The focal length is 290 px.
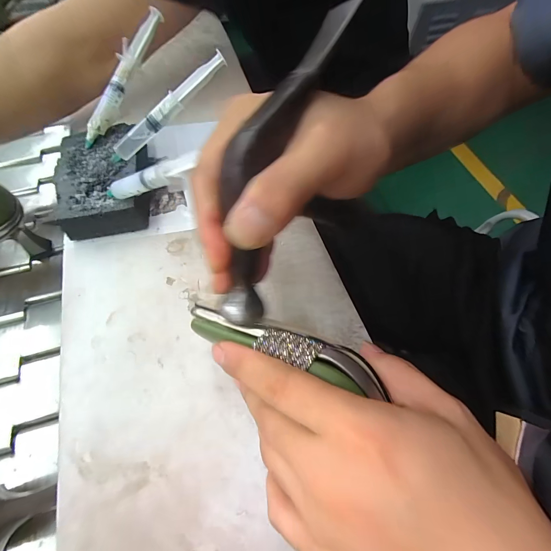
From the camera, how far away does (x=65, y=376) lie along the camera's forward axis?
9.23 inches

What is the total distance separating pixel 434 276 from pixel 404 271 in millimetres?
45

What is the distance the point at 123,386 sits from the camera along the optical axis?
0.752 feet

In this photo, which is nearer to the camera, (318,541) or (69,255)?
(318,541)

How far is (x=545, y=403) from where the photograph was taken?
0.961 ft

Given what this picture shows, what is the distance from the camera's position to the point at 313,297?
0.271m

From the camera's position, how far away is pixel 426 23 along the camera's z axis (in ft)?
3.370

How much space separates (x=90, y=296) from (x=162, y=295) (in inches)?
2.57

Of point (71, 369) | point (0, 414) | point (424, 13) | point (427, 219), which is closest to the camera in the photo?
point (71, 369)

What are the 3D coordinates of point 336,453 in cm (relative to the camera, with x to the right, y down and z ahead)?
(2.6, 7.5, 12.3)

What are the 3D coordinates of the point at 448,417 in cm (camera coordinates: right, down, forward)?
(7.9, 6.5, 13.5)

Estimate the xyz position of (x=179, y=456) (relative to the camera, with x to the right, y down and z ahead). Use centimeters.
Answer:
(-6.9, 12.9, 20.9)

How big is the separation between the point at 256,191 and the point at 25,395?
1.024 feet

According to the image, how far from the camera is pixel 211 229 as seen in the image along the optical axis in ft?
0.490

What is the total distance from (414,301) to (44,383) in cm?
50.8

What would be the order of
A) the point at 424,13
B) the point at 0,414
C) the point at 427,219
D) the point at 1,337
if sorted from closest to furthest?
the point at 0,414
the point at 1,337
the point at 427,219
the point at 424,13

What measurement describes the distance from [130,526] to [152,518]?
0.014 m

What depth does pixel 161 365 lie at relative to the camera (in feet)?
0.785

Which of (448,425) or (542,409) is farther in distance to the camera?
(542,409)

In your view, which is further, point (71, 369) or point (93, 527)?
point (71, 369)

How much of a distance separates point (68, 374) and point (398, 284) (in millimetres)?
467

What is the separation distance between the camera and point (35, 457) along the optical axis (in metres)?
0.252

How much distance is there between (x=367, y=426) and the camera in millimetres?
120
